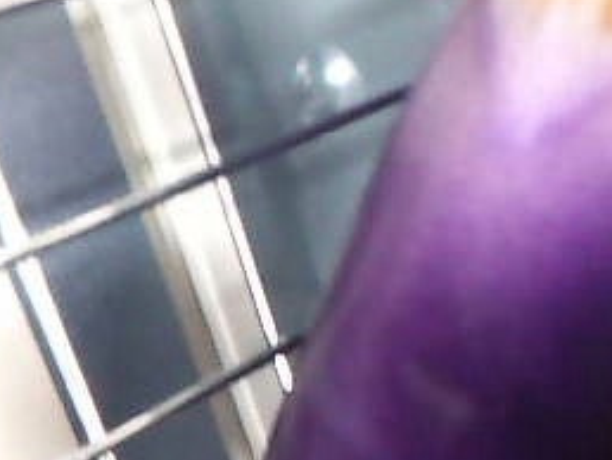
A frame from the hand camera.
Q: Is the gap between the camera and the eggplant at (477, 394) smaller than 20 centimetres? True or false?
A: True.
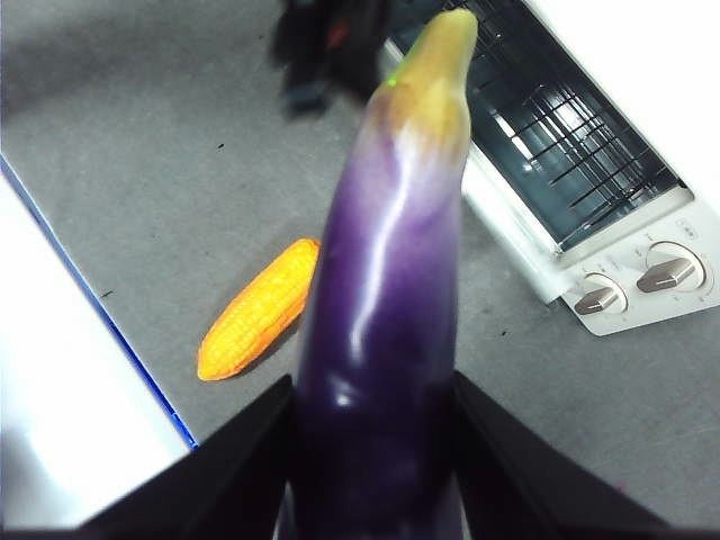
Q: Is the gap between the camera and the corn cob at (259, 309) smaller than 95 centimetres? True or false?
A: True.
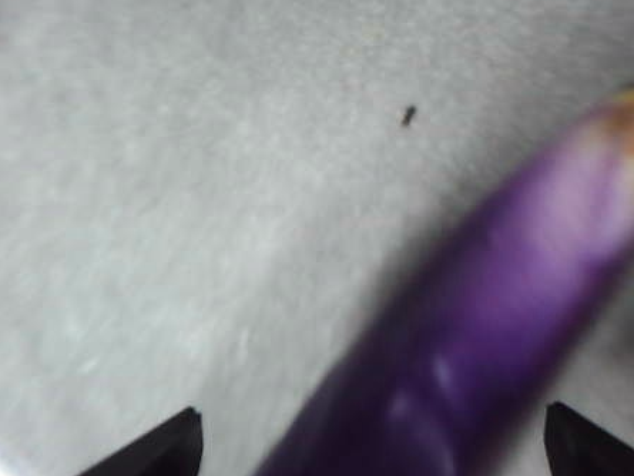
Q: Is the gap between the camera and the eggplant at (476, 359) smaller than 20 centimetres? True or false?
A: True.
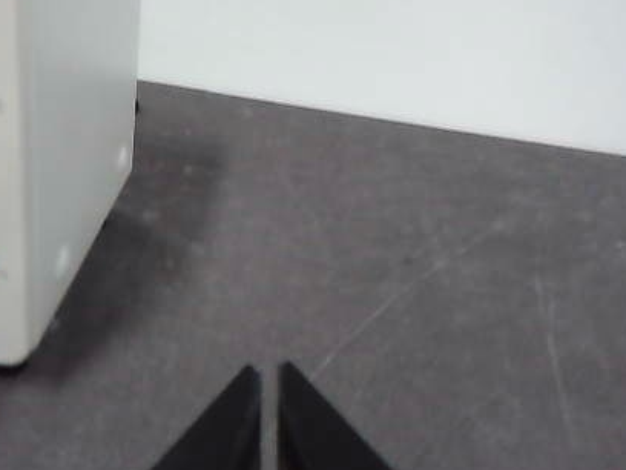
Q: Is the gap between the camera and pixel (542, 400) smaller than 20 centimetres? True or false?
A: False.
